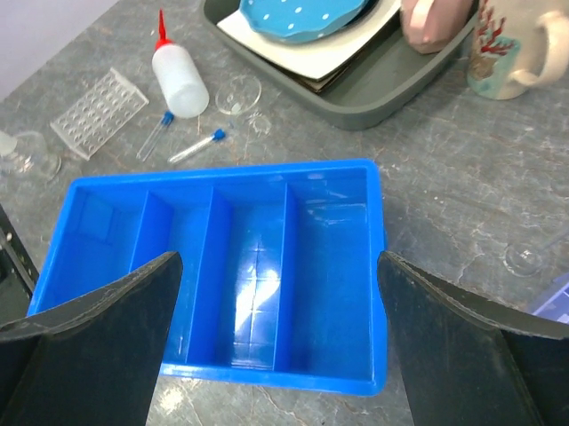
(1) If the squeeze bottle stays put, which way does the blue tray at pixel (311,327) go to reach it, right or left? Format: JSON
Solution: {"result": "left"}
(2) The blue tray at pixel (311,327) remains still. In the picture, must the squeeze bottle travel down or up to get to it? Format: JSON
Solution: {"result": "down"}
